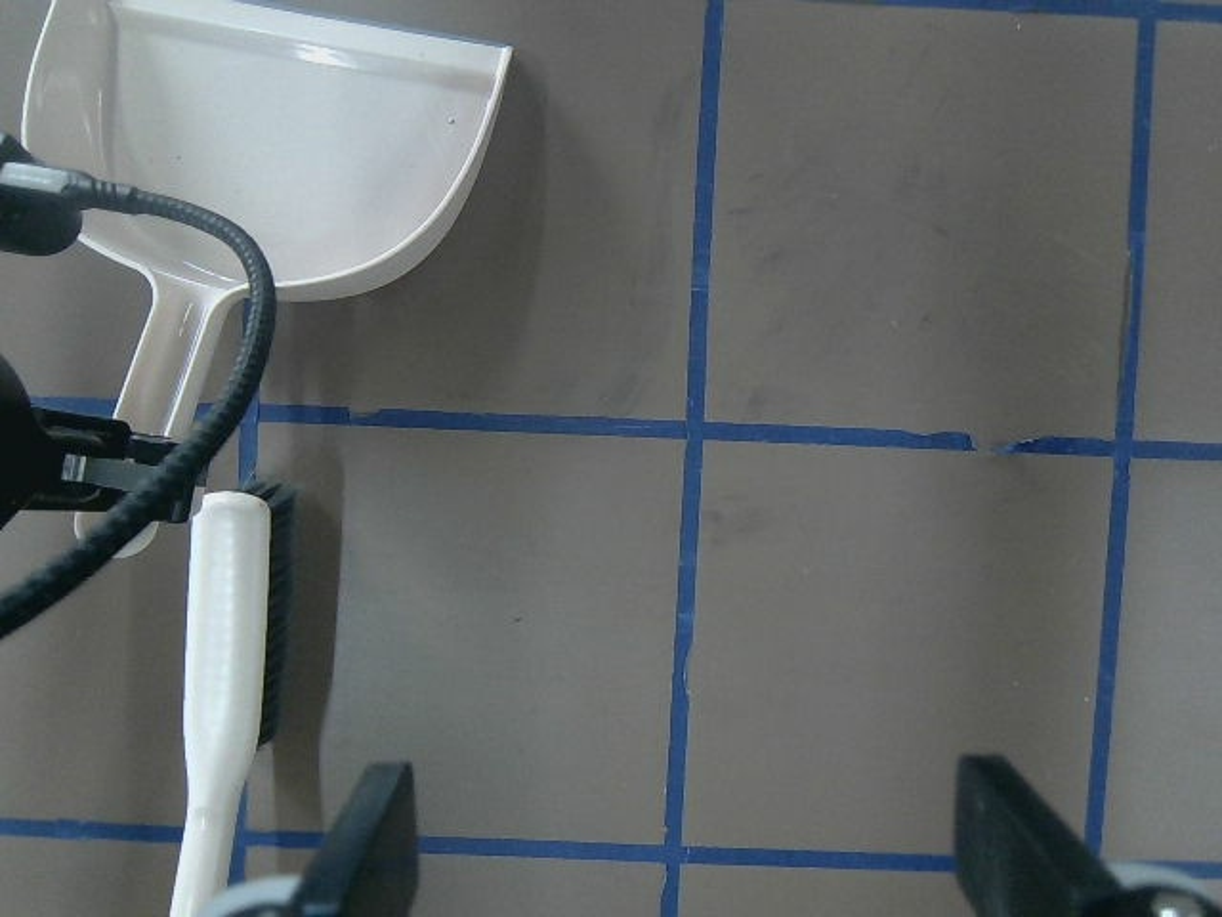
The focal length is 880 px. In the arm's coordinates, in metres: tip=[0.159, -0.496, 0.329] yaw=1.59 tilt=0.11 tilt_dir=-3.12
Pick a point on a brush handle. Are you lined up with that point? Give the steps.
Brush handle: at (231, 530)
Going straight down, the gripper lands at: (640, 571)
Offset right in the picture: about -0.200 m
Offset up in the picture: about 0.030 m
Picture right, in the arm's axes = (cos(yaw), sin(yaw)) = (cos(1.59), sin(1.59)) = (-0.019, 1.000)
Picture up, in the arm's axes = (-sin(yaw), cos(yaw)) = (-1.000, -0.019)
Move = offset right * picture right + offset up * picture up = -0.200 * (-0.019, 1.000) + 0.030 * (-1.000, -0.019) = (-0.026, -0.201) m
New position = tip + move = (0.159, -0.496) + (-0.026, -0.201) = (0.133, -0.697) m
Length of the move = sqrt((-0.026)^2 + (-0.201)^2) = 0.203 m
Lined up (within 0.02 m)? 0.203 >= 0.02, so no
